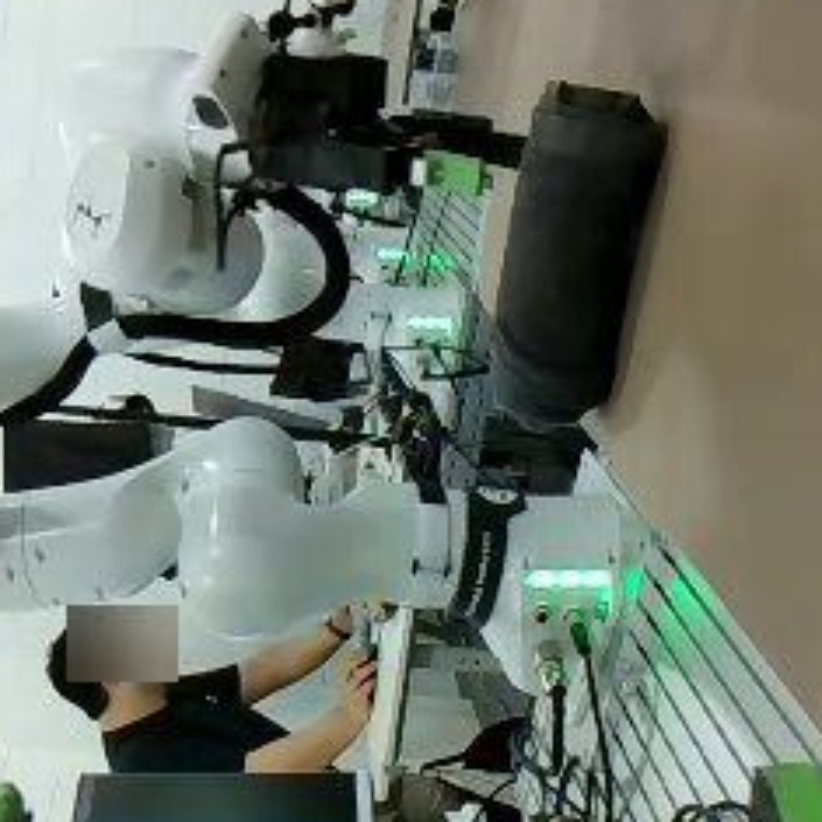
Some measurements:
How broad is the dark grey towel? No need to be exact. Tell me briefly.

Around 80 millimetres, I'd say.

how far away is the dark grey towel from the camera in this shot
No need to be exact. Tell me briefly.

732 millimetres.

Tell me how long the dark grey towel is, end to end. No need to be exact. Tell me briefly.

Approximately 215 millimetres.

